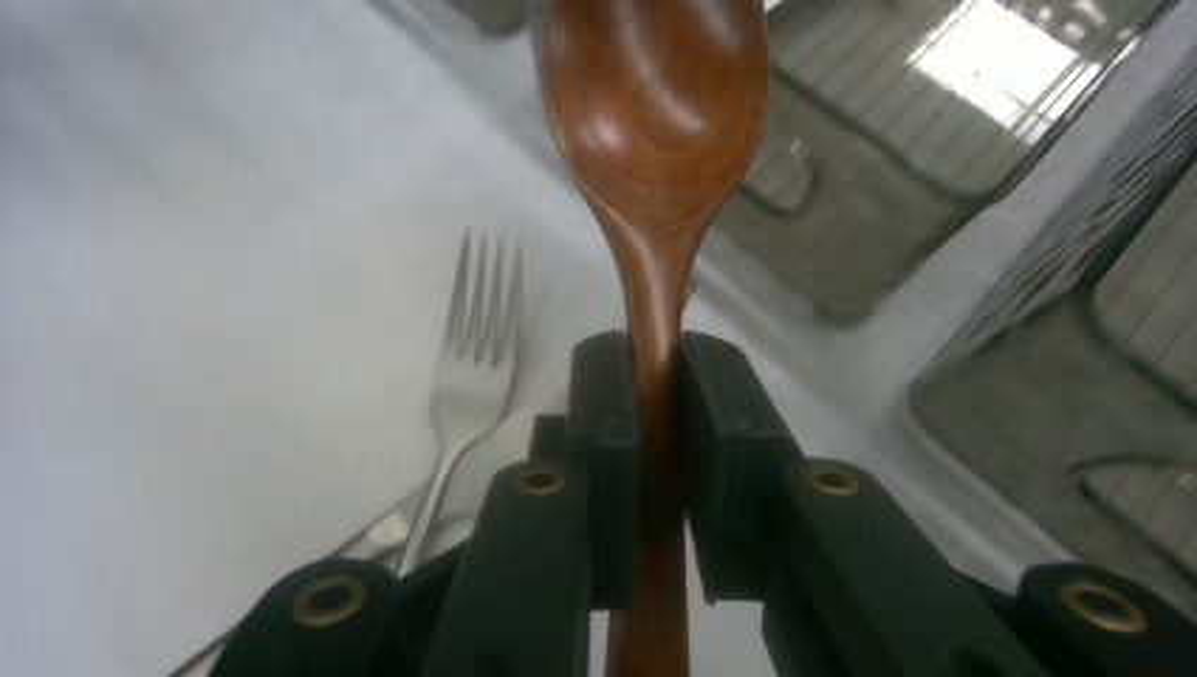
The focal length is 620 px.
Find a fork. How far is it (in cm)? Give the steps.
Position in the image: (475, 368)
Opposite edges: (433, 403), (502, 416)
Span in the image = sqrt((502 - 433)**2 + (416 - 403)**2) = 70 px
Real span ~ 2.3 cm
Depth = focal length * real span / span in the image = 620 * 2.3 / 70 = 20.4 cm
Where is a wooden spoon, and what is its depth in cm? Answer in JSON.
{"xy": [653, 66], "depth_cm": 8.8}
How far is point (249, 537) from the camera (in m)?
0.180
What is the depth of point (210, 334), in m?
0.203
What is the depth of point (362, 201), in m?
0.220
